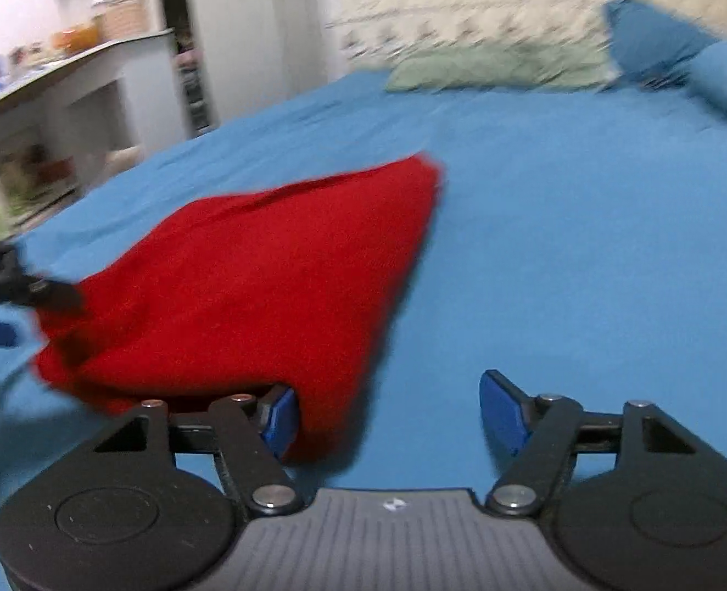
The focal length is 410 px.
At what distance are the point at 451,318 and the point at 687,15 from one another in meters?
1.676

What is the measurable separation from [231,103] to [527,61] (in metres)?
0.955

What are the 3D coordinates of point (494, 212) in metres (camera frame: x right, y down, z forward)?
(0.103, -0.066, 0.307)

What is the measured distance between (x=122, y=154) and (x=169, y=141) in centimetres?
15.0

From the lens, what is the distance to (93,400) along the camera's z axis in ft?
0.498

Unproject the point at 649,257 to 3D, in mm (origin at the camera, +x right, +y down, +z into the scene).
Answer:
(193, -25, 227)

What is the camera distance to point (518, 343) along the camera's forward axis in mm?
180

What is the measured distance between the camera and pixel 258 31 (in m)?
1.271

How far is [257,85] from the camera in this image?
1.357 meters

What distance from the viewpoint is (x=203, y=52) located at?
1.040 meters

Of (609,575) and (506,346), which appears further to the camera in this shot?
(506,346)

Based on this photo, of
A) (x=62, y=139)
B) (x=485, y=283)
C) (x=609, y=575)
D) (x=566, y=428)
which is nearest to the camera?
(x=609, y=575)

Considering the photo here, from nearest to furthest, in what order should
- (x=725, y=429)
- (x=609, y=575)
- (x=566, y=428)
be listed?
(x=609, y=575) → (x=566, y=428) → (x=725, y=429)

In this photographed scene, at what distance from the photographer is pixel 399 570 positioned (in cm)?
4.5

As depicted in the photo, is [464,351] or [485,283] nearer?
[464,351]

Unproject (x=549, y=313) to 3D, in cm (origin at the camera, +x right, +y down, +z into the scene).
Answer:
(9.5, 1.0, 19.4)

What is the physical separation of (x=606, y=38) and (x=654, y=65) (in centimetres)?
21.7

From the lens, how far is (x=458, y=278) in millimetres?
233

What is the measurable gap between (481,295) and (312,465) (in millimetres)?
133

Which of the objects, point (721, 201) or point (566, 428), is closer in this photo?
point (566, 428)

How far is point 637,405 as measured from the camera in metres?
0.078

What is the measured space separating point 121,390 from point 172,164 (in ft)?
1.975

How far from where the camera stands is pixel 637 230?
0.263 meters
